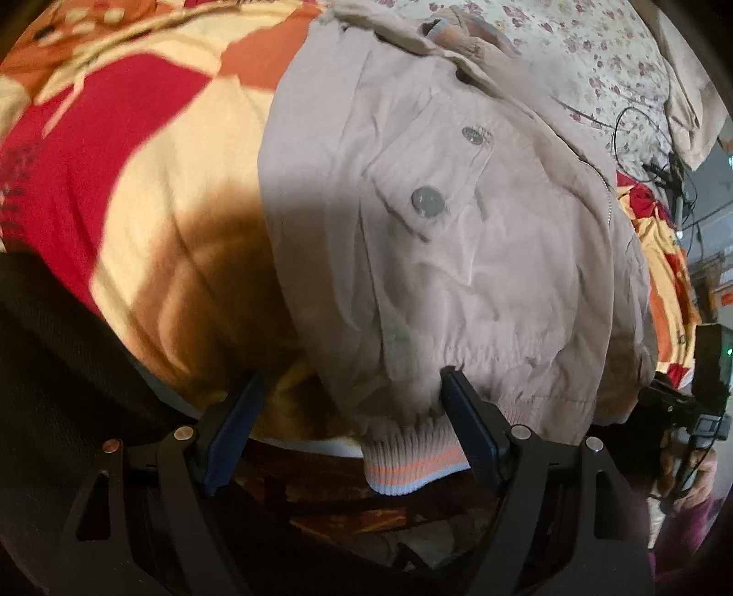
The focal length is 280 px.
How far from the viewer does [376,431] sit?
9.7 cm

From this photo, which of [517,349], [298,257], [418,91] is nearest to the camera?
[298,257]

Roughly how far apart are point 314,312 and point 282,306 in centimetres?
1.8

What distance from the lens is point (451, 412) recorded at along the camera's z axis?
3.75 inches

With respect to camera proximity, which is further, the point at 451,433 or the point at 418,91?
the point at 418,91

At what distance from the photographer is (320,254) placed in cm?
9.1

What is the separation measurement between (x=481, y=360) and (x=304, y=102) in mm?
133

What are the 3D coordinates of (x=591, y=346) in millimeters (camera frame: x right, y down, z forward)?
(139, 27, 119)

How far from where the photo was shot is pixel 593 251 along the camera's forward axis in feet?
0.407

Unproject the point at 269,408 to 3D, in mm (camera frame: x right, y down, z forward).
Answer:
(-35, 46, 109)

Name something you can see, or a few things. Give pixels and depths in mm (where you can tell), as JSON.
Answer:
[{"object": "beige jacket", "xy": [458, 256], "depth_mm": 115}, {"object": "floral sheet", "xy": [595, 68]}]

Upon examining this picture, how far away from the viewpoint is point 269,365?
0.104m

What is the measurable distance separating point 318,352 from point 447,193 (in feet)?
0.288

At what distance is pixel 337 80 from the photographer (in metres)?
0.108

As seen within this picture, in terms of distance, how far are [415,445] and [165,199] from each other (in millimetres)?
141

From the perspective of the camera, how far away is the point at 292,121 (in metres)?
0.096

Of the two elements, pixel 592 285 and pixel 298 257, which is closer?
pixel 298 257

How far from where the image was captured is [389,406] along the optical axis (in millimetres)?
95
